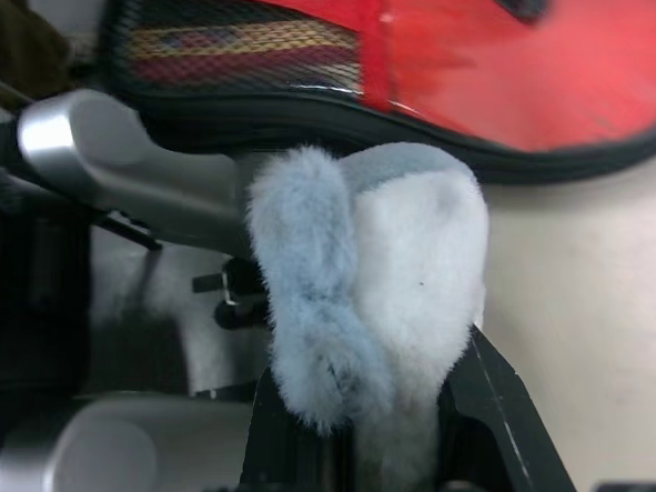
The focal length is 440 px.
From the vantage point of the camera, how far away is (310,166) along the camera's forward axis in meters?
0.064

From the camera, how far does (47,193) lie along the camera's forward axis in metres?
0.323

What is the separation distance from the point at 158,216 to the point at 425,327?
0.375 metres

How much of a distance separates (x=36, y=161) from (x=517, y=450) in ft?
1.205

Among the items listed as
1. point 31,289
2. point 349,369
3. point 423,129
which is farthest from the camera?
point 31,289

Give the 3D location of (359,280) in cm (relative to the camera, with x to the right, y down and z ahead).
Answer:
(0.4, 0.5, 6.2)

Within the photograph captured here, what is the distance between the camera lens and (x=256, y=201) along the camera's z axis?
2.55 inches

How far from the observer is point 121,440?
10.90 inches

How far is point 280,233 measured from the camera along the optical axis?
6.1 centimetres

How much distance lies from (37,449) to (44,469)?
1.4cm

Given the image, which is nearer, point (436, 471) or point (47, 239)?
point (436, 471)

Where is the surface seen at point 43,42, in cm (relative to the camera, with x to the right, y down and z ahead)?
(-56.8, -40.7, 85.2)

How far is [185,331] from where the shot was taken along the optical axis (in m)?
1.034

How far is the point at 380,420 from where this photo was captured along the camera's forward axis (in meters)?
0.060

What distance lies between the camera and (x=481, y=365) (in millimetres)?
68

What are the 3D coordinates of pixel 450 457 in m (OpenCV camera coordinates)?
(0.018, 0.031, 0.064)

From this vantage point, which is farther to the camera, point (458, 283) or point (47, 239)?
point (47, 239)

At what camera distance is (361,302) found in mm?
62

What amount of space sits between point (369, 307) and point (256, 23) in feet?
0.563

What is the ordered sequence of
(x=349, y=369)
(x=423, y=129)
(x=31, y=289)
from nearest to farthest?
1. (x=349, y=369)
2. (x=423, y=129)
3. (x=31, y=289)

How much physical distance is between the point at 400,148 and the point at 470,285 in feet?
0.094

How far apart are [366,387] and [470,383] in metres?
0.017

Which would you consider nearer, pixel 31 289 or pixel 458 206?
pixel 458 206
